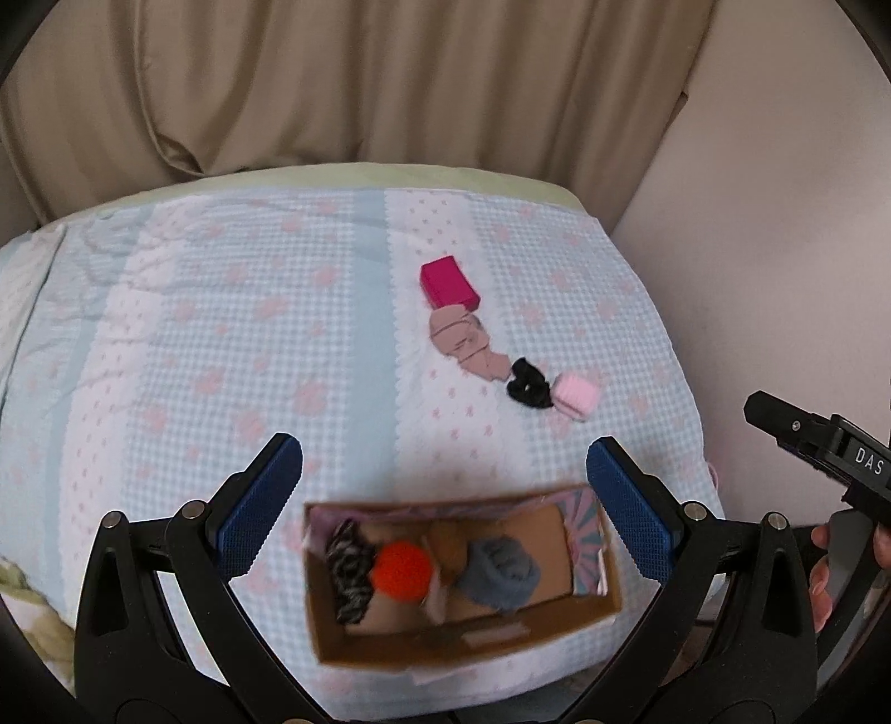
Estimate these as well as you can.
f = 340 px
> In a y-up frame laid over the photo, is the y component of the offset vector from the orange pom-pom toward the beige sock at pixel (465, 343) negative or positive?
positive
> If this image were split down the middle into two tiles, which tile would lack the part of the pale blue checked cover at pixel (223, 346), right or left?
right
